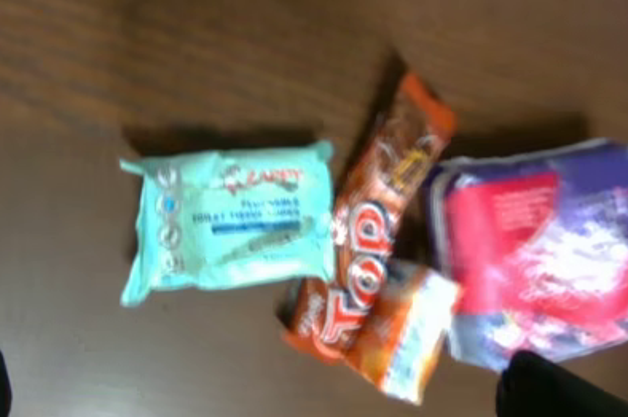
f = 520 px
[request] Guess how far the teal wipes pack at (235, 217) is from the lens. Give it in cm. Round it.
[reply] About 28 centimetres
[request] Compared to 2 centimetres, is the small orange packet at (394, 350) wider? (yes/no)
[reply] Yes
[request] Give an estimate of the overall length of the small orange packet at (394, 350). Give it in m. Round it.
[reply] About 0.07 metres
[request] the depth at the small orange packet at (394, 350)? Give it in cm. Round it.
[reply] About 29 centimetres
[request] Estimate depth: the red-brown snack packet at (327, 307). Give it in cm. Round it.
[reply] About 30 centimetres
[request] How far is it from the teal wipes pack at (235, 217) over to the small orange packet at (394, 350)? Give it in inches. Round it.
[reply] About 5 inches
